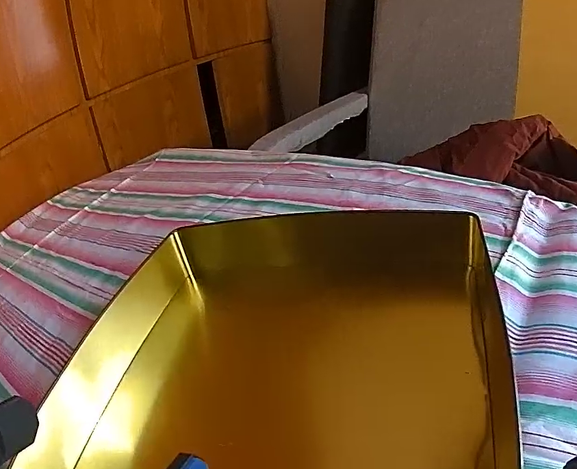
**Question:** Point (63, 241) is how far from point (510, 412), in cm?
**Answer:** 64.8cm

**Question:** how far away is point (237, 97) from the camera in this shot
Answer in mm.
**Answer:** 1352mm

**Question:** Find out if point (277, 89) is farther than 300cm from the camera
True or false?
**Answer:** false

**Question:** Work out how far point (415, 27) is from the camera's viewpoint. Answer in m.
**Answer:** 0.933m

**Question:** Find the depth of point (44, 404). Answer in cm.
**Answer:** 22.4cm

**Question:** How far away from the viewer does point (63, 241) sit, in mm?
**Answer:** 607mm

